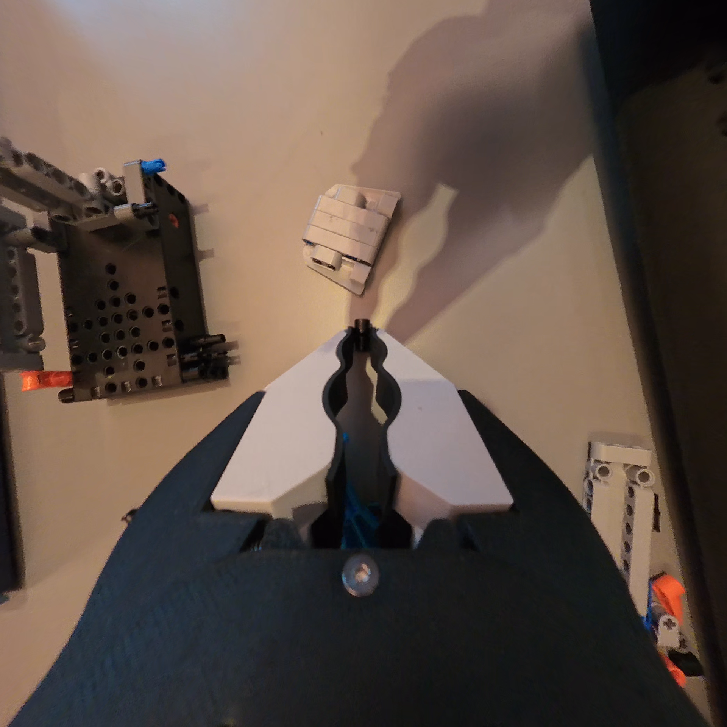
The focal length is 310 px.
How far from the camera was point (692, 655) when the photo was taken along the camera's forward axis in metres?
0.130

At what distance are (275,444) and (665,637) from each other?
0.607 ft

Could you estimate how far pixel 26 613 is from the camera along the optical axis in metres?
0.172

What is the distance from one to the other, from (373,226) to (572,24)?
0.457 ft

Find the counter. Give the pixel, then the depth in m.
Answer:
[255,99], 0.168 m

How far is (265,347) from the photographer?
16.3 centimetres

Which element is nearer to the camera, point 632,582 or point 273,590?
point 273,590

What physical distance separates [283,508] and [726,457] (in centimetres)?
16.8

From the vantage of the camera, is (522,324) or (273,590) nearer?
(273,590)

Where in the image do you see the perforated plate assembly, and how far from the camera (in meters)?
(125, 307), 0.145 meters

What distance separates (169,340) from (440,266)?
13.7 cm

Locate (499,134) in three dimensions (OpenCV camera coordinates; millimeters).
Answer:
(68, -114, 152)

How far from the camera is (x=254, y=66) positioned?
168 mm

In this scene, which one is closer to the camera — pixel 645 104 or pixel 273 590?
pixel 273 590

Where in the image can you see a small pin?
(362,334)

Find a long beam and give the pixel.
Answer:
(625,507)

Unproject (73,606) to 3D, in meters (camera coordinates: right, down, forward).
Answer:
(-0.161, 0.134, 0.169)

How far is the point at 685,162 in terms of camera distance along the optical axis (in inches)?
4.87

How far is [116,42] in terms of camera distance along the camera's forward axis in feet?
0.585

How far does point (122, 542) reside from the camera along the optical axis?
57mm

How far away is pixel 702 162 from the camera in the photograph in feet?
0.401
